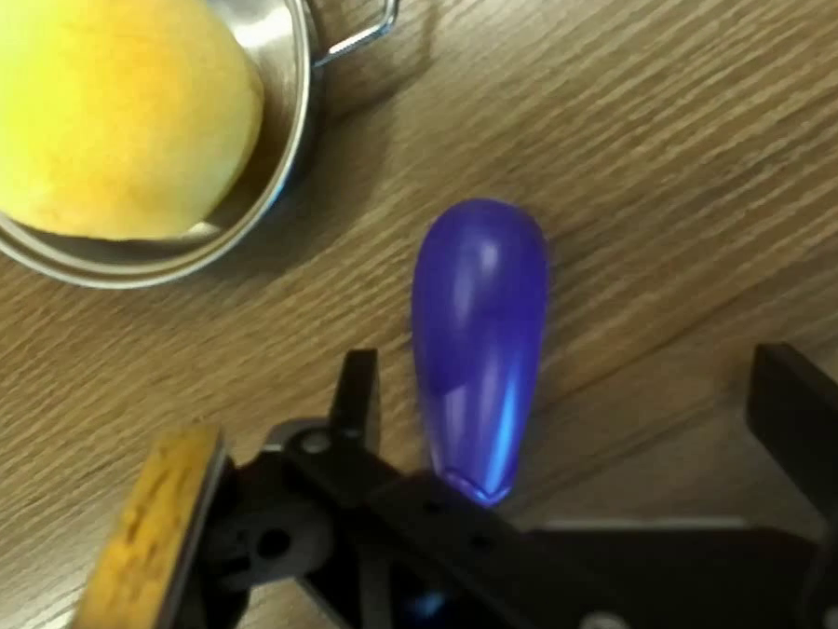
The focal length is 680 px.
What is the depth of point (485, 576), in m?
0.079
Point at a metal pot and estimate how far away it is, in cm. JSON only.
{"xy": [293, 144], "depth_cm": 15.2}
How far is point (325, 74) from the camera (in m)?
0.176
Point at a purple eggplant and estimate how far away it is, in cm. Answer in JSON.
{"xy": [482, 335], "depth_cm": 15.6}
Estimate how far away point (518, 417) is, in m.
0.163
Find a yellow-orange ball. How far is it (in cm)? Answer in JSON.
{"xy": [83, 102], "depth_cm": 12.8}
